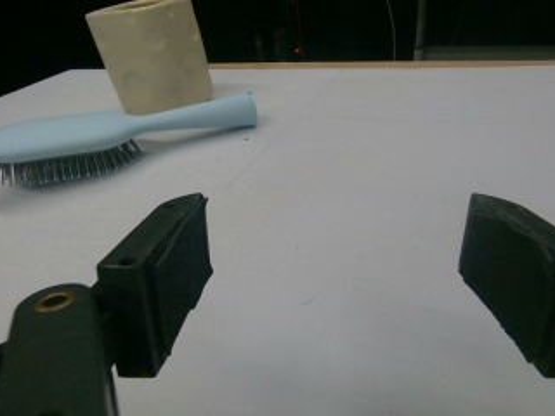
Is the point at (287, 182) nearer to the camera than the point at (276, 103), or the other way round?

point at (287, 182)

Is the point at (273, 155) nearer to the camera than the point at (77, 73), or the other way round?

point at (273, 155)

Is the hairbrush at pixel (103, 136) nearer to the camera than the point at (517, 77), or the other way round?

hairbrush at pixel (103, 136)

